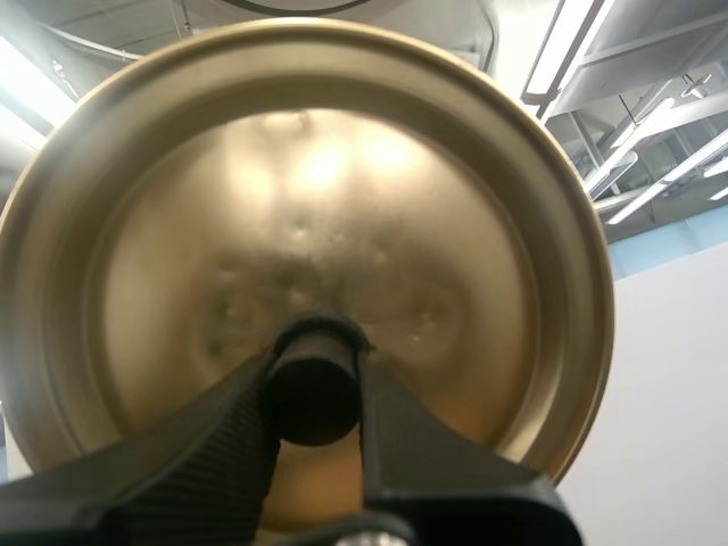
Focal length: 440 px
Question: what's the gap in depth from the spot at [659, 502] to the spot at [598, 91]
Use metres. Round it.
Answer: 2.1 metres.

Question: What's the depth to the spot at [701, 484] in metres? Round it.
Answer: 0.4 metres.

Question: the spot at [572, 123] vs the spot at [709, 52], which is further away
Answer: The spot at [572, 123].

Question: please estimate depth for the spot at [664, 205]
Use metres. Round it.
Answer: 4.8 metres.

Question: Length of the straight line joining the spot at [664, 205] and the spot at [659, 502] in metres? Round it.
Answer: 5.4 metres.

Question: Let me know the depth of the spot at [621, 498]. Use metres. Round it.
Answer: 0.4 metres.

